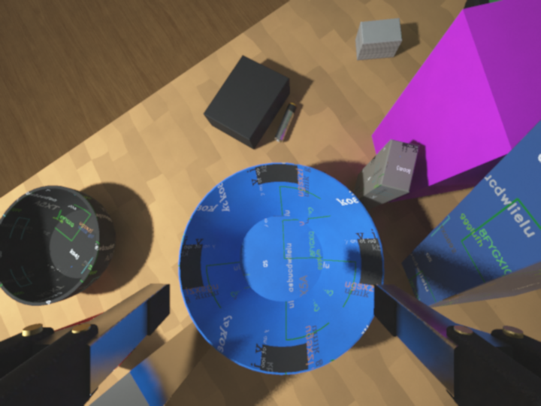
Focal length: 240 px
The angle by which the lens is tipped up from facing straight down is 10 degrees.
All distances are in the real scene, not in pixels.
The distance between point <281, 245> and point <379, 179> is 11.9 cm.
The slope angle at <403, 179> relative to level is 0 degrees.
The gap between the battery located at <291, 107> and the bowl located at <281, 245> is 6.3 cm.
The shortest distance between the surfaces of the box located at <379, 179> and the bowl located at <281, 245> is 0.8 cm.
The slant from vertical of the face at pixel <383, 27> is 90 degrees.
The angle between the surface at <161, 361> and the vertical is 0 degrees.
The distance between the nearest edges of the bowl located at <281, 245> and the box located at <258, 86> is 4.9 cm.
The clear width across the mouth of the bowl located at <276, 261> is 16.5 cm.
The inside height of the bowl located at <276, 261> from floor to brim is 5.2 cm.
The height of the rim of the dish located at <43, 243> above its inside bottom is 4.1 cm.
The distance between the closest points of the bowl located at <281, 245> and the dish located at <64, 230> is 8.9 cm.
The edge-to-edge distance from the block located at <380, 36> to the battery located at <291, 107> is 8.9 cm.
